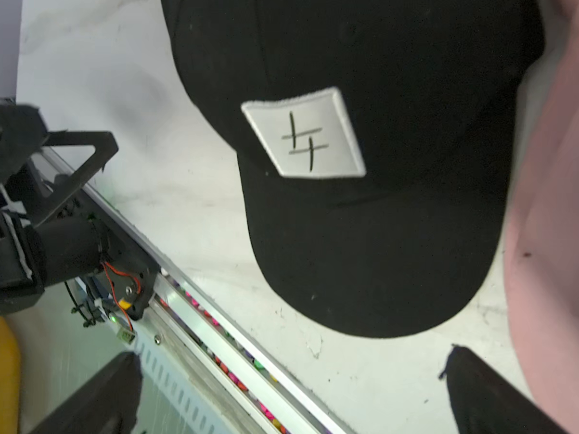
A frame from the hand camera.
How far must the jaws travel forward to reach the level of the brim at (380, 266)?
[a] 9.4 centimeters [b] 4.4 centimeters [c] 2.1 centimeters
a

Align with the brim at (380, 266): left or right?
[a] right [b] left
a

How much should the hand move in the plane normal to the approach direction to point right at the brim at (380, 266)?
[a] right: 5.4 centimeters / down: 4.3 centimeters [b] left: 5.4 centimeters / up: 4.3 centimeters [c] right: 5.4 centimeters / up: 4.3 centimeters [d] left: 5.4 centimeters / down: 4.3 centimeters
a

